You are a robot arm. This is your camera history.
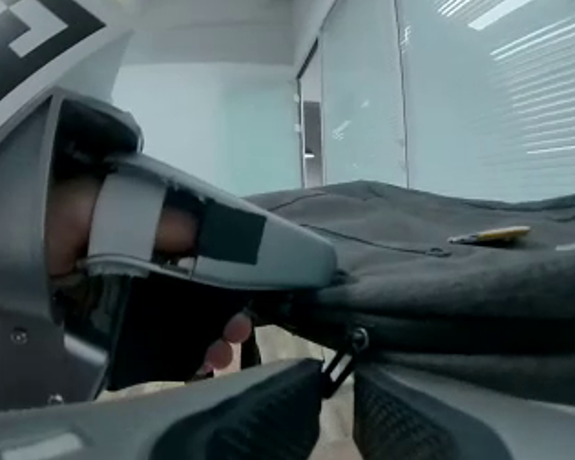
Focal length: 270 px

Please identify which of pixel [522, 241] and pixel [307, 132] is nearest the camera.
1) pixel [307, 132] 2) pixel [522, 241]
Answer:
2
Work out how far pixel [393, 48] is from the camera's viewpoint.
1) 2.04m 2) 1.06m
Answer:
2
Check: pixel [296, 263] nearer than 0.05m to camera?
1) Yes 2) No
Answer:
2
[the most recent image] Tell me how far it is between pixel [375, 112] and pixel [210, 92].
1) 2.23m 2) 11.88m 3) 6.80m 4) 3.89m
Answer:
1
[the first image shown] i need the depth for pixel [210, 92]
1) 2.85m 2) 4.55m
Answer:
1
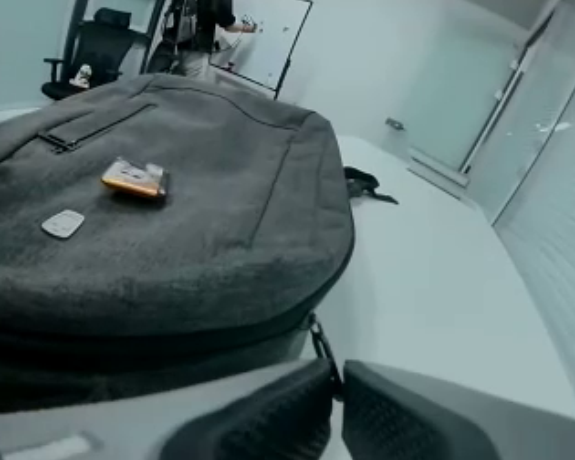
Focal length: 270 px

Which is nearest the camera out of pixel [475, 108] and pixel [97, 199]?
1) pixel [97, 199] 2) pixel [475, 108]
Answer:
1
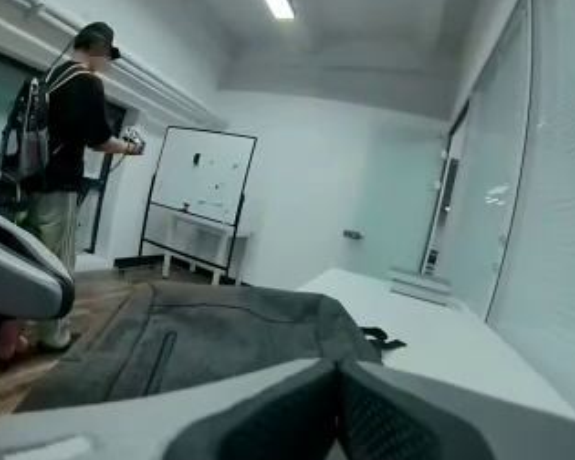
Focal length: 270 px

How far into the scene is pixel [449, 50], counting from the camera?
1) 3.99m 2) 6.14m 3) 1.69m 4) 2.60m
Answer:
4
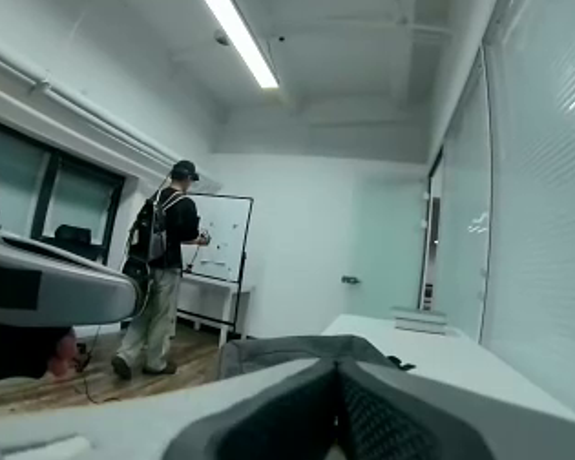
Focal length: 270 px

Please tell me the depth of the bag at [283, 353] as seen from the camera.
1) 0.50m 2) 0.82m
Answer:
1
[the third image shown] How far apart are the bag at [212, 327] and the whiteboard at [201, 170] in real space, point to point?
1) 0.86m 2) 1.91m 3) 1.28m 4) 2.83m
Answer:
4
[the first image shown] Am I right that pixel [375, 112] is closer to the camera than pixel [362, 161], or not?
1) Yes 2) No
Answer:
1
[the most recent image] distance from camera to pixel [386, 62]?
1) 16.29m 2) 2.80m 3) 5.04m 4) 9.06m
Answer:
2
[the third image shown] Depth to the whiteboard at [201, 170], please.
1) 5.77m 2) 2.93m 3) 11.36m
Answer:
2
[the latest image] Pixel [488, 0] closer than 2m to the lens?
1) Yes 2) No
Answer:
1
